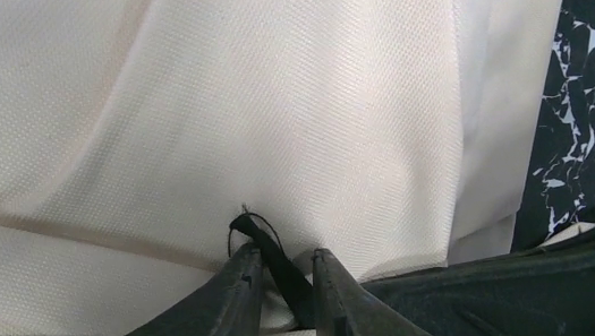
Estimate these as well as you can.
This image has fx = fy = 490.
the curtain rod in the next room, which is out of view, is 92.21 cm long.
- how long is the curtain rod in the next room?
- the curtain rod is 92.21 cm long.
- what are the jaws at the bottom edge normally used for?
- gripping and holding things
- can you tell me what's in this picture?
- a cream textured fabric with a black strip of material on it, lying on a dark surface with white marbling.
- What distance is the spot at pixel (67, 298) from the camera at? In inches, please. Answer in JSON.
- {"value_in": 5}
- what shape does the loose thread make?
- a curved arc
